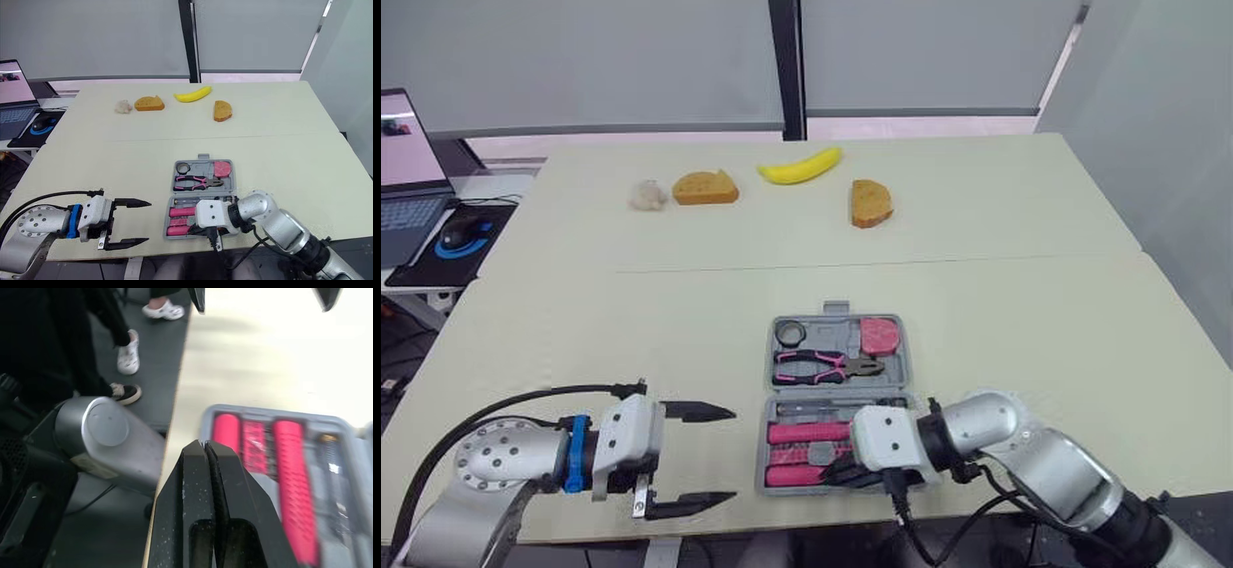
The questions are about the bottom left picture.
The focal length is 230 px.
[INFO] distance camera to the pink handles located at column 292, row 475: 157mm.
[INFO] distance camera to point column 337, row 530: 146mm.
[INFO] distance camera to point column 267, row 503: 62mm.
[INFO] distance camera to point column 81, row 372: 830mm.
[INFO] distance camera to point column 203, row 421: 192mm.
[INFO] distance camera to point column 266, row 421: 190mm.
